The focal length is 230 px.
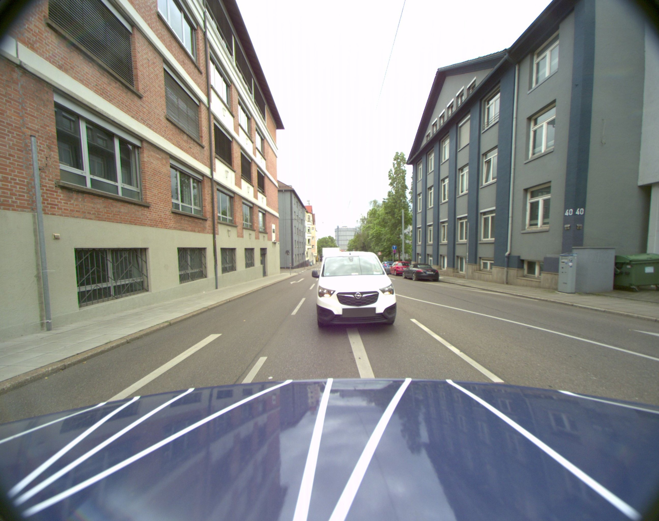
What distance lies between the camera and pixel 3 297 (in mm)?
4581

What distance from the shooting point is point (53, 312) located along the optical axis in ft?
17.7

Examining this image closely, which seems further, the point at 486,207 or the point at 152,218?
the point at 486,207

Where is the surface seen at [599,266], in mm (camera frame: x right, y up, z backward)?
(10817, -126, -9317)

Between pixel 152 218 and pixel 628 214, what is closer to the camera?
pixel 152 218

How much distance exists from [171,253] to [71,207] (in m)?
3.68

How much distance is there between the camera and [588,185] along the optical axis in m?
9.78

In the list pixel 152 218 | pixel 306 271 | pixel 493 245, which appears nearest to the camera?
pixel 152 218

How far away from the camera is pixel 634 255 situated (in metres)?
10.0

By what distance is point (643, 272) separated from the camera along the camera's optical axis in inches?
345

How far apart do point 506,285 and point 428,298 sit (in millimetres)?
7254

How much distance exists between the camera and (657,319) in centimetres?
628

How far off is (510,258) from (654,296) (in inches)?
205

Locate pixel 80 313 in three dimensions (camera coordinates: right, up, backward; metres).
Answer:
(-6.56, -1.31, -6.06)

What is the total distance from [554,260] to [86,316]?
17.4m

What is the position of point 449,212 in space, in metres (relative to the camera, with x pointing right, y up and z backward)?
(10.34, 4.36, -20.13)

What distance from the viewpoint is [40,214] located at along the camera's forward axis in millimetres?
5219

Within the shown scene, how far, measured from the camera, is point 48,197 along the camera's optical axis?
17.5 ft

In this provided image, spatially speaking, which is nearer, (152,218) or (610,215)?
(152,218)

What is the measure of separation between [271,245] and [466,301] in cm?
2002

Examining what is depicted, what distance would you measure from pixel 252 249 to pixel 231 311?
1213cm

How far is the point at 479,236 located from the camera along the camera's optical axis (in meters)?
16.3

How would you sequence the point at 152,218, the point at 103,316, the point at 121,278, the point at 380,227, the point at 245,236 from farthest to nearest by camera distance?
1. the point at 380,227
2. the point at 245,236
3. the point at 152,218
4. the point at 121,278
5. the point at 103,316
